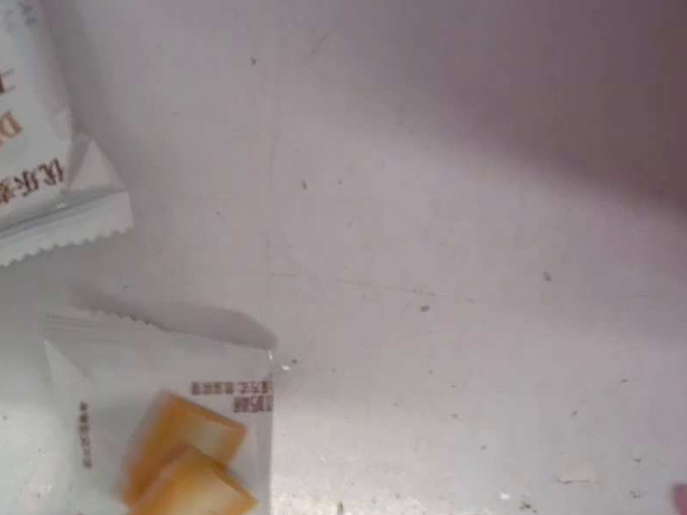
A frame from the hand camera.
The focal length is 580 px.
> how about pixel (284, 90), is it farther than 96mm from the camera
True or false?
True.
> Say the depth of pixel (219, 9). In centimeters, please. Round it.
Maybe 12cm.
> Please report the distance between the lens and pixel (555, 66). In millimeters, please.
Close to 139mm.
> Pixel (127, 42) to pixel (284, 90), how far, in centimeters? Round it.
Roughly 3cm.
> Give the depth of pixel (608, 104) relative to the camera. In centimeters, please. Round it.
It's roughly 14cm from the lens.
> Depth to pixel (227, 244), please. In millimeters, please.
The depth is 125mm.
